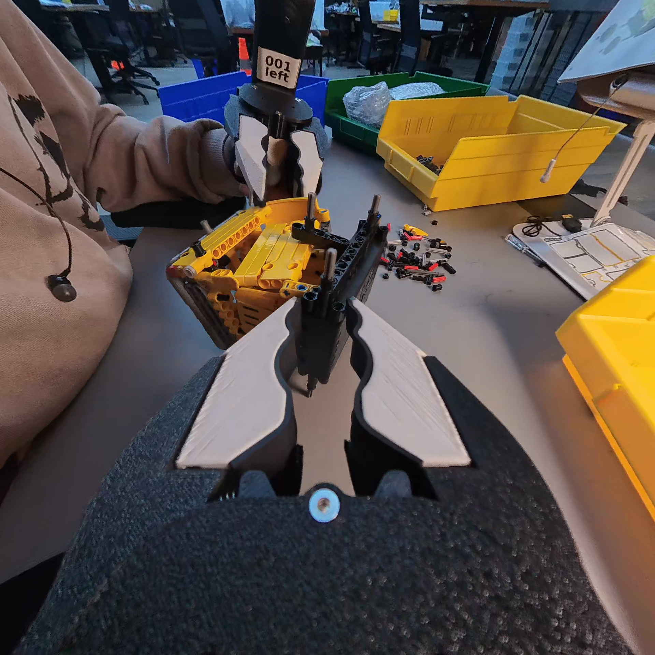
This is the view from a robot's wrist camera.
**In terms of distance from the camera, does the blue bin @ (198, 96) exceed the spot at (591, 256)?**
Yes.

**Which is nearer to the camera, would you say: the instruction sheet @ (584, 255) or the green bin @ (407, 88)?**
The instruction sheet.

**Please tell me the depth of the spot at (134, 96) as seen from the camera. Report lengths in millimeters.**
3708 millimeters.

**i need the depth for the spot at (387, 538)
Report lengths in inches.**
1.9 inches.

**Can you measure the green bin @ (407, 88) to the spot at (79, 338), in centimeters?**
76.6 centimeters.

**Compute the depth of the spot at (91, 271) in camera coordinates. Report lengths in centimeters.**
24.3 centimeters.

